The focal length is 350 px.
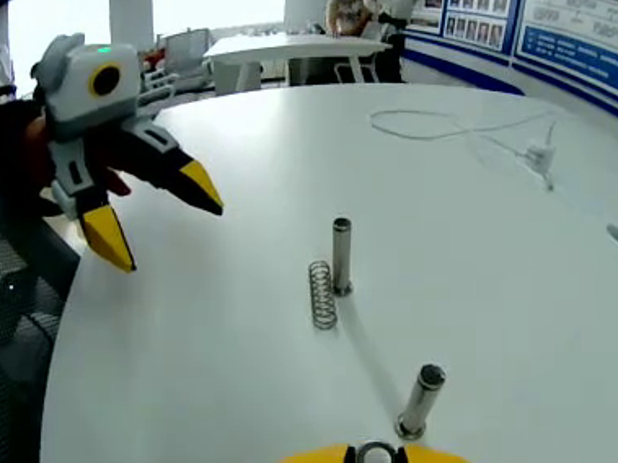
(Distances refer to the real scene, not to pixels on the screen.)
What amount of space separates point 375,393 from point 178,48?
3321mm

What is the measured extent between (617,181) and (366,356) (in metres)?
0.576

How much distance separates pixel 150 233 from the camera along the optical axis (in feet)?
1.046

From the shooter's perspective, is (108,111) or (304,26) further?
(304,26)

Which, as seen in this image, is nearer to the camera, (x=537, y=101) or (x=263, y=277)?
(x=263, y=277)

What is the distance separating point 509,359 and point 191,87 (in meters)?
3.105

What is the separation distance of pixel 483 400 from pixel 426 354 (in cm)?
4.7

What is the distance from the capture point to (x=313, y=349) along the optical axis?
0.671 feet

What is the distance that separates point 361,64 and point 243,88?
818 millimetres

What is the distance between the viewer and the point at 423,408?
0.425 ft

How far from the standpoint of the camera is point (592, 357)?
0.564 ft

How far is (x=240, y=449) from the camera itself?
0.504 feet

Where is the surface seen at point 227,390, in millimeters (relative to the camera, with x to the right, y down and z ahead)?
(-51, 90, 183)

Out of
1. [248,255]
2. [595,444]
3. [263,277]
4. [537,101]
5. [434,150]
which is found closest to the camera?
[595,444]

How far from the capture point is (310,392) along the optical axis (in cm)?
18.0

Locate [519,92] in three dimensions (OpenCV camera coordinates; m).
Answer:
(1.608, -1.209, 2.249)

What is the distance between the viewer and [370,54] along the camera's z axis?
2.189 m

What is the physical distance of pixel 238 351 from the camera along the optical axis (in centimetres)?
20.6

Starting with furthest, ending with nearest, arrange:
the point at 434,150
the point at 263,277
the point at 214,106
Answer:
the point at 214,106 > the point at 434,150 > the point at 263,277

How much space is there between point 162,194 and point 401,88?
0.640m

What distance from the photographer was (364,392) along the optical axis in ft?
0.582

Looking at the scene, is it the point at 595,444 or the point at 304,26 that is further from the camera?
the point at 304,26

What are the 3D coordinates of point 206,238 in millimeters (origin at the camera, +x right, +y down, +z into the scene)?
(-94, 4, 304)
